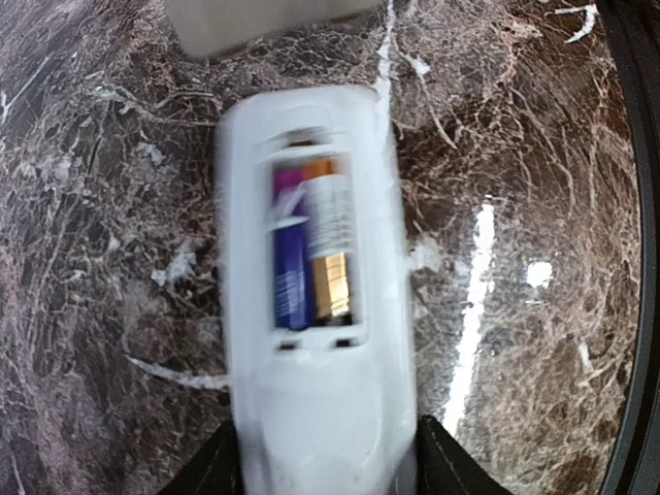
Based on this photo, what's the distance between the spot at (222, 58) and the cover at (258, 23) (millimeters)? Roughly is fine.
~24 mm.
From where this photo was taken, how far away is the cover at (258, 23) (millimeters)? Roughly is fine.
~133 mm.
Not the pixel distance, the real one: how far is the spot at (558, 21) from the spot at (339, 330) (millimeters)? Roughly is fine.
~181 mm.
Which of the spot at (222, 58) and the spot at (428, 249) is at the front, depth-wise?
The spot at (428, 249).
What's the depth to the spot at (37, 312) (millimeters)? Roughly is fine.
~113 mm.
distance from the spot at (428, 249) to the spot at (564, 373) (millimeters)? Roughly is fine.
~65 mm.
If you measured from the camera, would the spot at (339, 330) or the spot at (156, 113) be closer?
The spot at (339, 330).
Need depth of the spot at (558, 21) from the camera. In millimeters, please. Roughly is fine.
~124 mm.
